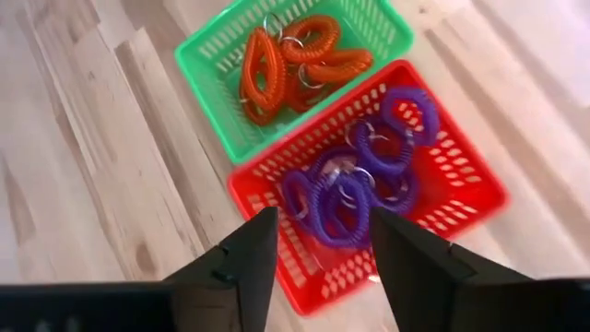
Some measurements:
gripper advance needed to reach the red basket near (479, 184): 76 mm.
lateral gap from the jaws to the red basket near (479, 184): 102 mm to the right.
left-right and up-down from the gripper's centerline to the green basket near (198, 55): 95 mm to the left, 56 mm up.
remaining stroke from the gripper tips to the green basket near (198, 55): 171 mm.
